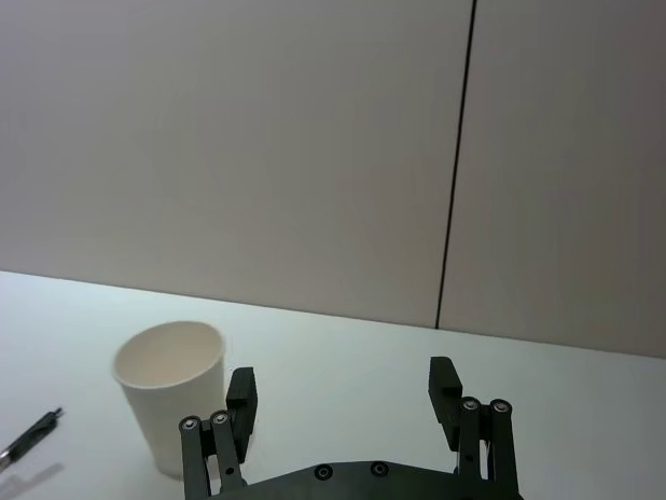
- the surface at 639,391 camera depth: 0.462 m
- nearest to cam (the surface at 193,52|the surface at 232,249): the surface at 193,52
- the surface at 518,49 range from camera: 0.402 m
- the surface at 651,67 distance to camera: 0.379 m
